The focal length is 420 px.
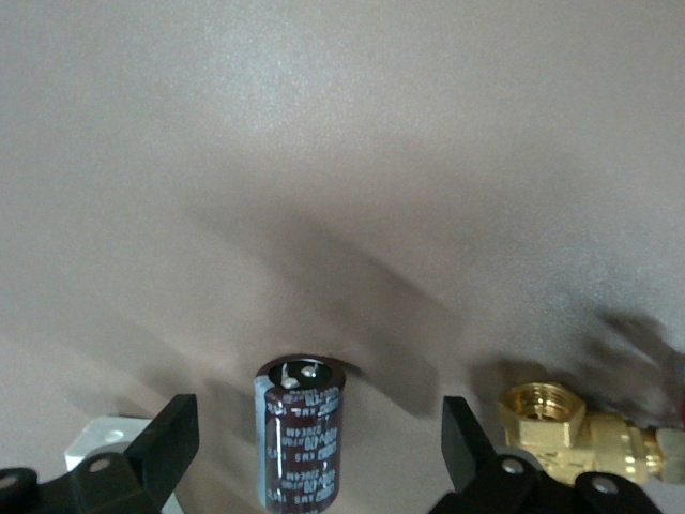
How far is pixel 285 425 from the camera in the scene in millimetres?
130

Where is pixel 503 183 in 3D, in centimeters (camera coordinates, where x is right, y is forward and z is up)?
(5.1, 13.4, 2.5)

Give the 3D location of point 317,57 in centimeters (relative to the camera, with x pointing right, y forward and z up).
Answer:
(-0.9, 12.9, 6.4)

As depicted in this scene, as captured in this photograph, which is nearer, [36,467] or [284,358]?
[284,358]

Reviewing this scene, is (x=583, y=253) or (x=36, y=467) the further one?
(x=36, y=467)

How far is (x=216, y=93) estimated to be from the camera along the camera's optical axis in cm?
13.3

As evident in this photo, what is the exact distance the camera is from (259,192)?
0.14m

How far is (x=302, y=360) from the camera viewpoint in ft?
0.49

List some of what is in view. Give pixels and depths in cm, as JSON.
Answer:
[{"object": "brass valve", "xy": [551, 423], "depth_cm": 12.7}, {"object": "upright dark-brown electrolytic capacitor", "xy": [300, 435], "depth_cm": 13.0}]

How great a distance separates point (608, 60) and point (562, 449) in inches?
4.69

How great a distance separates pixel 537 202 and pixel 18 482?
160 millimetres

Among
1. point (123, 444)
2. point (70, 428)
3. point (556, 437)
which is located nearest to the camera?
point (556, 437)

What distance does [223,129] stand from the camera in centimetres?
13.6

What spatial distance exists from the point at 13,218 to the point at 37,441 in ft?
0.31

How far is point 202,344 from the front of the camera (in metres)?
0.15

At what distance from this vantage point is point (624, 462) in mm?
124

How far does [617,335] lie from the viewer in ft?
0.47

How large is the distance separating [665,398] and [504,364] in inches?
2.28
